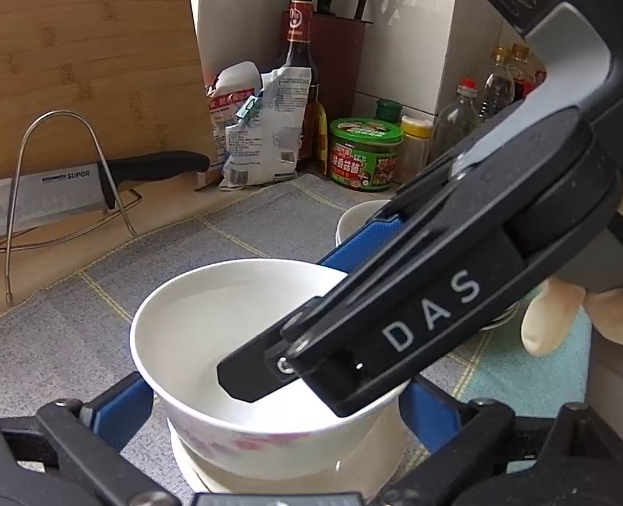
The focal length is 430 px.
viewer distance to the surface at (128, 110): 38.2 cm.
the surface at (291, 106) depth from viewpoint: 53.6 cm.
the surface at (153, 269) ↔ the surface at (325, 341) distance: 32.9 cm.
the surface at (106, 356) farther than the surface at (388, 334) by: 20.0 cm.
